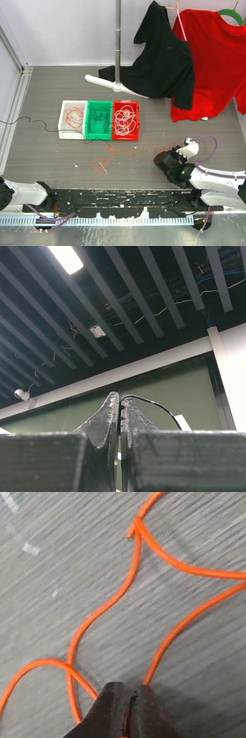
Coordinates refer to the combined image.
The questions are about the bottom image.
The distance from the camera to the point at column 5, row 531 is 0.188 m.
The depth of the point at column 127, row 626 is 0.158 m.
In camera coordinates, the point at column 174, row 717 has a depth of 0.146 m.
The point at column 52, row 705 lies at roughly 0.166 m from the camera.
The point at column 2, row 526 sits 0.189 m from the camera.
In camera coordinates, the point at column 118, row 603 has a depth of 0.161 m.
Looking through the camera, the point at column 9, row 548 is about 0.186 m away.
